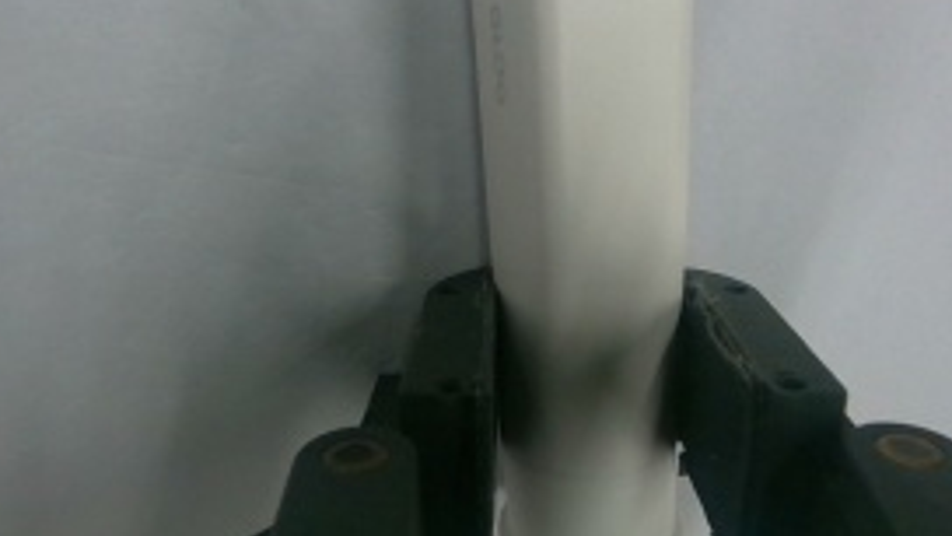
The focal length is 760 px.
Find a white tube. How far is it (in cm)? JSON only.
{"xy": [586, 275], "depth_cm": 7.9}
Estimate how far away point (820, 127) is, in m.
0.118
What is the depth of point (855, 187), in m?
0.125
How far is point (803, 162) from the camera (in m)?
0.119
